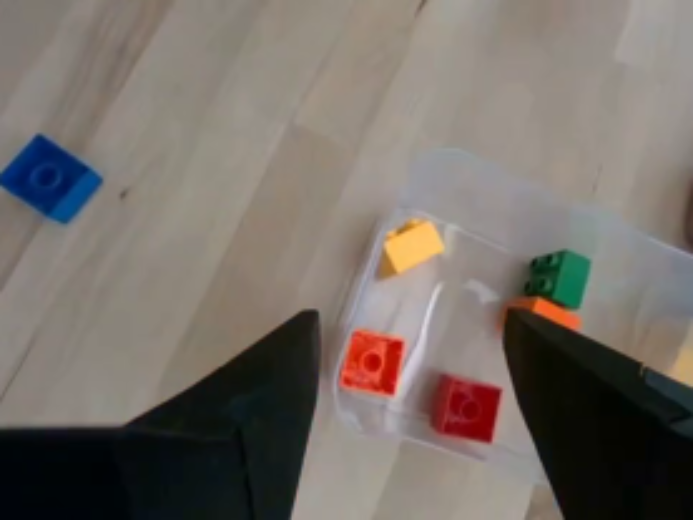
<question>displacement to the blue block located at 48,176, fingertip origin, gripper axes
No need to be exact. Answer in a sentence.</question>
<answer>The fingertips will meet the blue block located at 48,176 after a gripper-frame move of 17cm to the left, 1cm up and 14cm forward.</answer>
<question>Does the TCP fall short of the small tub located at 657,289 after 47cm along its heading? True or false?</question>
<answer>False.</answer>
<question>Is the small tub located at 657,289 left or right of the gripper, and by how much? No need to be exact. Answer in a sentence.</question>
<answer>Relative to the jaws, the side-to-side position of the small tub located at 657,289 is 19cm to the right.</answer>
